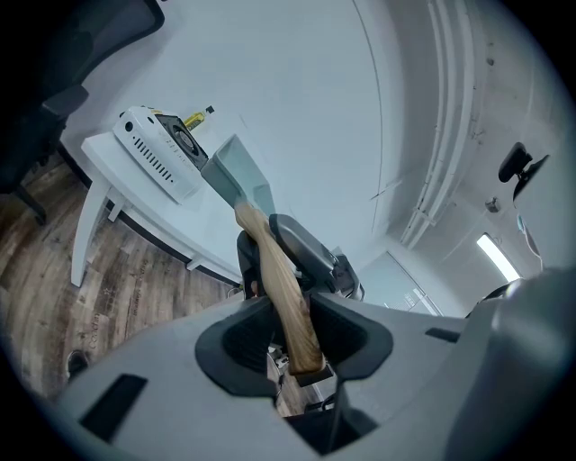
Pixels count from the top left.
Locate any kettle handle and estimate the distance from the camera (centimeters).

kettle handle not found

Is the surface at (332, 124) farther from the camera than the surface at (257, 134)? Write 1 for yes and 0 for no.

1

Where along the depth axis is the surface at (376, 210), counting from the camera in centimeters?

183.5

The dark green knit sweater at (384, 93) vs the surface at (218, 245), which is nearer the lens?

dark green knit sweater not visible

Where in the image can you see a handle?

(286, 285)

